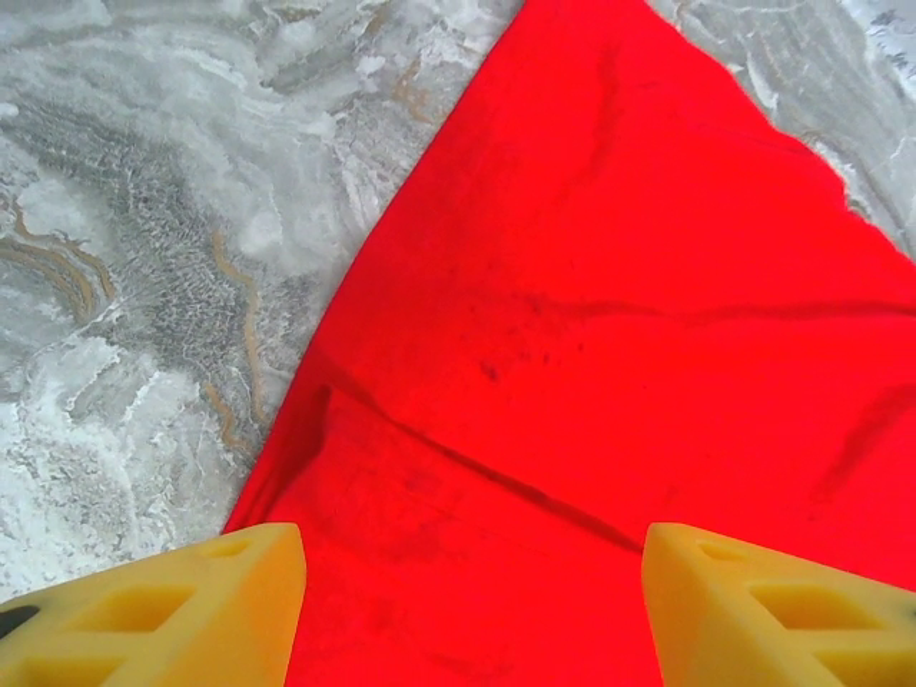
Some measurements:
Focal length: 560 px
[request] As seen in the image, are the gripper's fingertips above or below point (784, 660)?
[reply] above
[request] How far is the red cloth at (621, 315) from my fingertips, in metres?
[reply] approximately 0.15 m
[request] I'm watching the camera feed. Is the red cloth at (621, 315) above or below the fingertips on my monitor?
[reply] above
